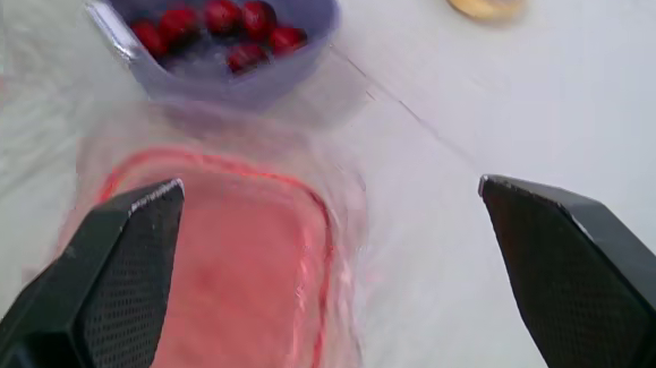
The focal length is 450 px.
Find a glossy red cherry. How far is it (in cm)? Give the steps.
Pixel: (260, 14)
Edge pixels: (260, 0), (260, 40)
Size in pixels = 40 - 0 = 40 px
Real size ≈ 3.1 cm
Depth = focal length × real size / size in pixels = 450 × 3.1 / 40 = 34.9 cm
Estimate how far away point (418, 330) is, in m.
0.285
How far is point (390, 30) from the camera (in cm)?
40.4
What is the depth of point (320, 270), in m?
0.280
